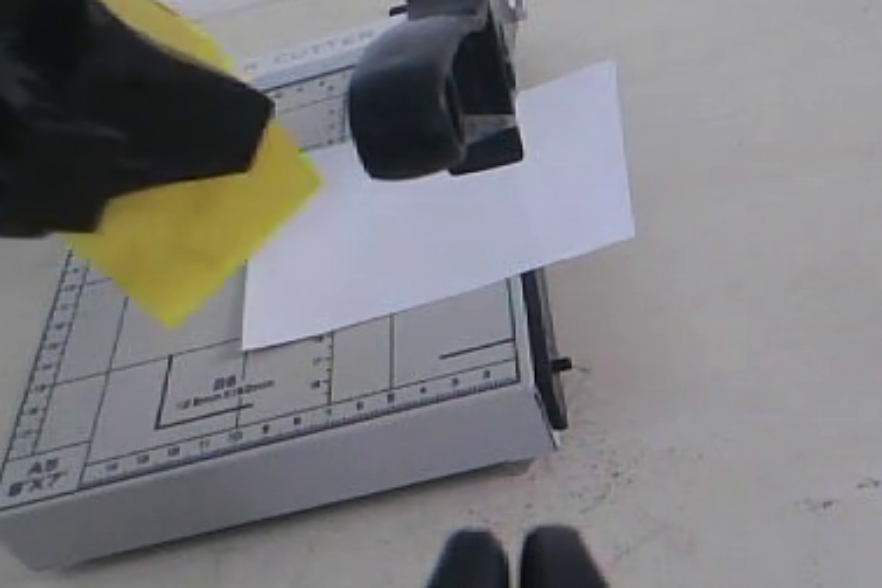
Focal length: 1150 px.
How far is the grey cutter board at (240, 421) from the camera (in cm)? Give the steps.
True size ≈ 17.9 cm
Opposite edges: (20, 410), (554, 438)
Size in the image = √((554 - 20)² + (438 - 410)²) = 535 px
Distance from the camera = focal length × true size / size in the image = 1150 × 17.9 / 535 = 38.5 cm
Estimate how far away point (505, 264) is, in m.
0.370
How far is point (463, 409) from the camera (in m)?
0.336
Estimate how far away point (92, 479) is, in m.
0.352
